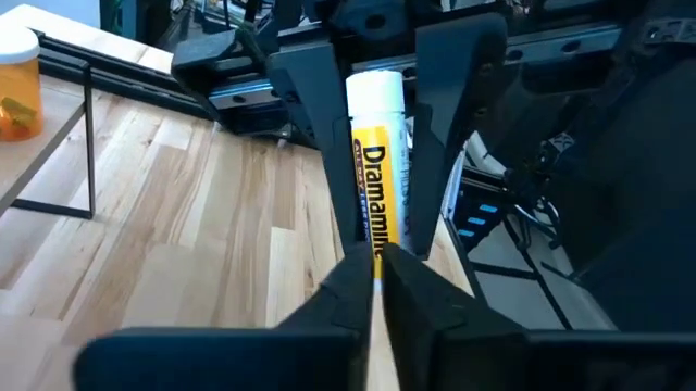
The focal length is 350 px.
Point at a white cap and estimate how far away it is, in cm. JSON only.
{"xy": [373, 86], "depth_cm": 11.4}
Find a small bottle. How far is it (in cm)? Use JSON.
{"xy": [20, 83], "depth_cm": 21.9}
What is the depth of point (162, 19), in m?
1.994
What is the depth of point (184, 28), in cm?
230.4
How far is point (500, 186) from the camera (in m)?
0.790
